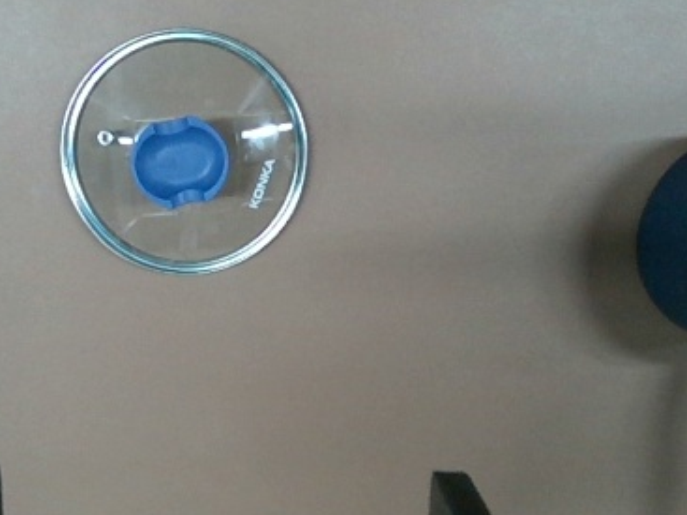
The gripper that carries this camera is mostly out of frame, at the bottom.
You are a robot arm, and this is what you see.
The pot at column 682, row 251 sideways from the fingers: how far, in mm?
right: 290mm
how far in front of the tool tip is the lid, along the approach
Give it in mm.
306mm
To center the lid on the gripper's axis, what sideways and vertical motion is required, in mm?
left: 40mm; up: 91mm
how far do I still have to push forward to be even with the pot
Give it in mm.
320mm
